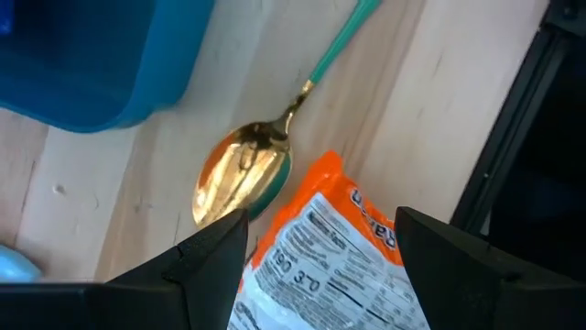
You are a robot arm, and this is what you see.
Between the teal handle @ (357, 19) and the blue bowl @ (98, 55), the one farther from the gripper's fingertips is the blue bowl.
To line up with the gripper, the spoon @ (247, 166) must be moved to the right in this image.
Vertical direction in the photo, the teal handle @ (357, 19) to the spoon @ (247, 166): down.
